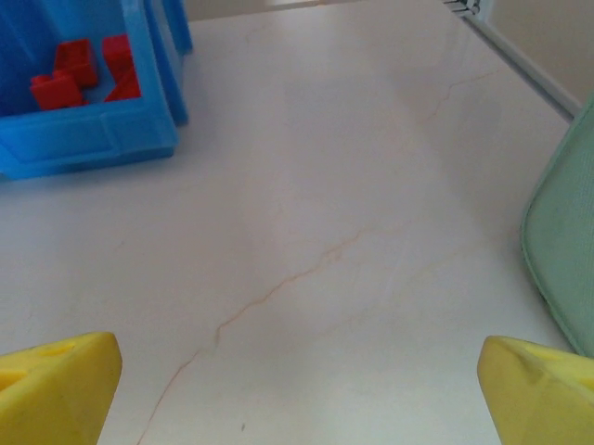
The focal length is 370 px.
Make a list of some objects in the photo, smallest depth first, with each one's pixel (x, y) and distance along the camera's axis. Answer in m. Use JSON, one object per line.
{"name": "light green fabric object", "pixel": [558, 228], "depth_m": 0.178}
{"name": "blue plastic bin", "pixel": [33, 143], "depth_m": 0.239}
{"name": "red toy brick", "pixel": [61, 91], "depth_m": 0.288}
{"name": "red toy brick", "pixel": [128, 86], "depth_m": 0.308}
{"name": "red toy brick", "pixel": [116, 51], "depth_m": 0.331}
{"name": "red toy brick", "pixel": [75, 57], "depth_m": 0.350}

